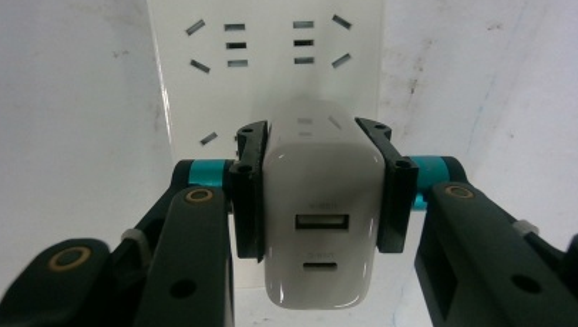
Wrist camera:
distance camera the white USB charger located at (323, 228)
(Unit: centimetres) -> 8.7 cm.
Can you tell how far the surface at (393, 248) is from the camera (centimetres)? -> 9.0 cm.
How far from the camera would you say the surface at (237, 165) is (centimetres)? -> 8.4 cm.
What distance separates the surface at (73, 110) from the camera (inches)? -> 5.8 in.
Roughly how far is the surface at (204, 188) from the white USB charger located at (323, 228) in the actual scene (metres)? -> 0.034 m.
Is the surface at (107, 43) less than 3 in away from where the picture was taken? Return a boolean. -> False
